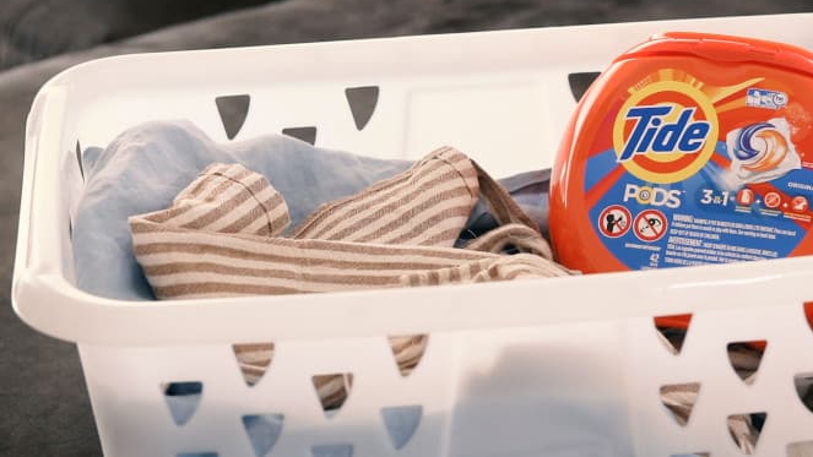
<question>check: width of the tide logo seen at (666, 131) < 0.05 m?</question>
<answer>No</answer>
